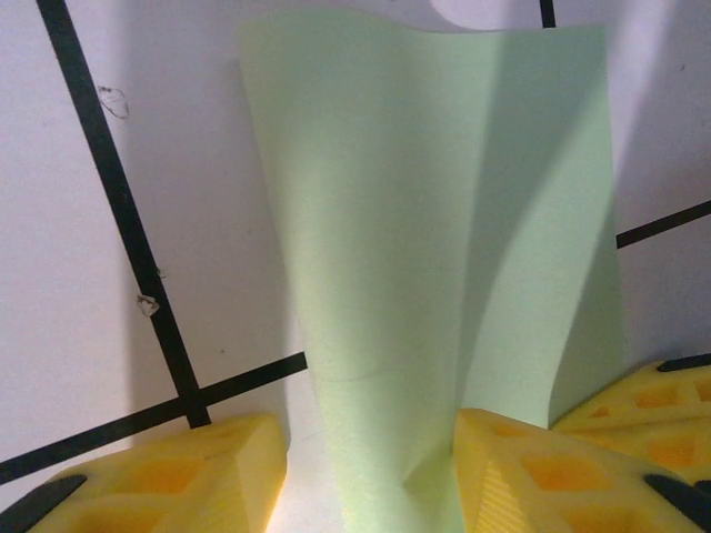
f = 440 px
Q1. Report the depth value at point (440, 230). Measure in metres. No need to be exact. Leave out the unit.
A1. 0.10

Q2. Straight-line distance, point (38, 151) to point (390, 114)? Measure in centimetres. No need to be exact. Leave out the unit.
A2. 6

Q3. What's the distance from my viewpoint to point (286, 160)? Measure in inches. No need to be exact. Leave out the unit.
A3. 3

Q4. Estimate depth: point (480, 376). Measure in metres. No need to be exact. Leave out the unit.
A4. 0.11

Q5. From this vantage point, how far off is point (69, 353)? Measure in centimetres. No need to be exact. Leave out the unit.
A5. 8

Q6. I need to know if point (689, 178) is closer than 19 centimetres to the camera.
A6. Yes

